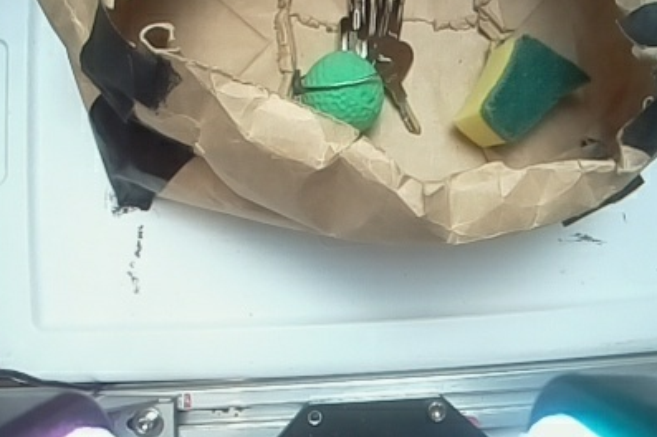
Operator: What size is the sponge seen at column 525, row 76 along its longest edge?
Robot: 0.058 m
